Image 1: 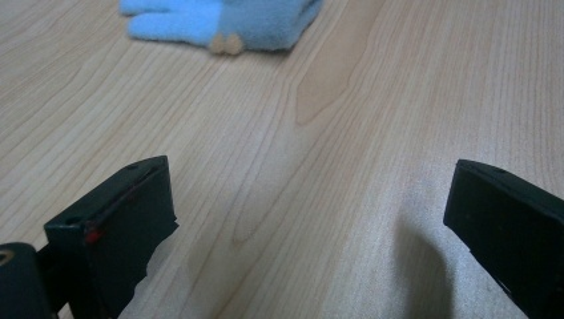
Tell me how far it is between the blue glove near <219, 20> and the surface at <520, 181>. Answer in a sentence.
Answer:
Going straight from the blue glove near <219, 20> to the surface at <520, 181> covers 152 mm.
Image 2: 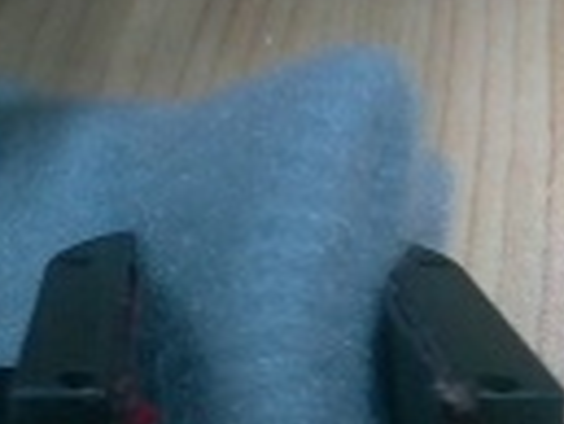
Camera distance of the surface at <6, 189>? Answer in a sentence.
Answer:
Looking through the camera, the surface at <6, 189> is about 106 mm away.
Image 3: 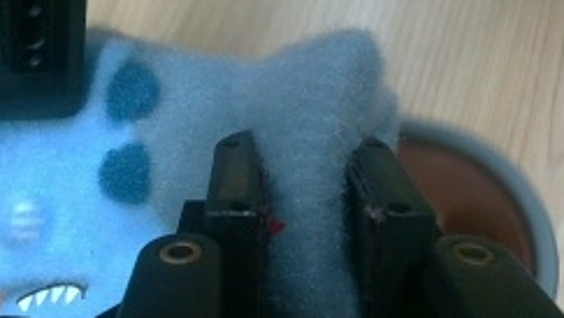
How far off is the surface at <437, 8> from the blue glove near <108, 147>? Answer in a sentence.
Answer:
The distance from the blue glove near <108, 147> to the surface at <437, 8> is 186 mm.
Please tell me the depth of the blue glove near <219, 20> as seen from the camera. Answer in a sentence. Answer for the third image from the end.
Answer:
The camera is separated from the blue glove near <219, 20> by 158 mm.
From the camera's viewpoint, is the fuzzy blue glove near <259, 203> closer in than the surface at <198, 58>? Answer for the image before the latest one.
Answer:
yes
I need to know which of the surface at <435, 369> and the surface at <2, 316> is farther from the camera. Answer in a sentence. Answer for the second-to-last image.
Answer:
Looking at the surface at <435, 369> and the surface at <2, 316>, the one further back is the surface at <2, 316>.
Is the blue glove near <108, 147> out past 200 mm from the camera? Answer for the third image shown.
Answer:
no
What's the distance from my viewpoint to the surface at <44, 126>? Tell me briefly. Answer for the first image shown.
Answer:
The surface at <44, 126> is at a depth of 140 mm.
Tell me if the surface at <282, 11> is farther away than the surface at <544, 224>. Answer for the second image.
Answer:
yes
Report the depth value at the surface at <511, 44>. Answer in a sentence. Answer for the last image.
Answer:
Relative to the camera, the surface at <511, 44> sits at a depth of 231 mm.
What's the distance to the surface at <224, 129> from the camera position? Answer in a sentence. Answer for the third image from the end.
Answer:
The distance between the lens and the surface at <224, 129> is 133 mm.
